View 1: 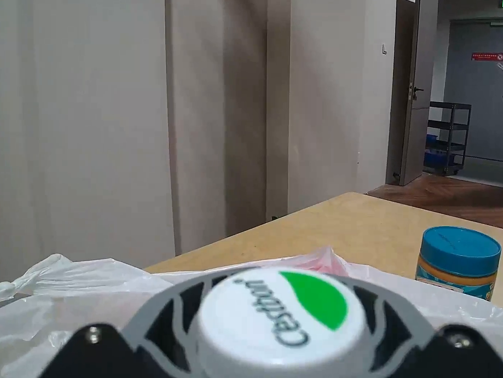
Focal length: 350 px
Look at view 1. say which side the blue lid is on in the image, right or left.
right
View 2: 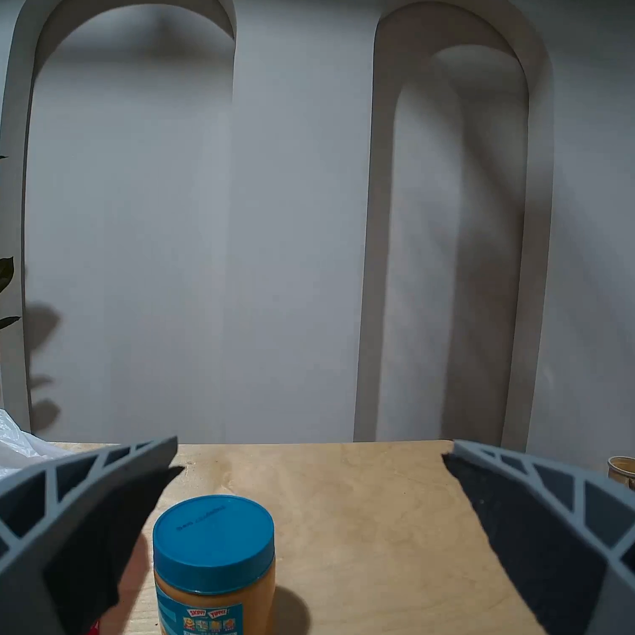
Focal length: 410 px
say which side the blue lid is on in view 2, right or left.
left
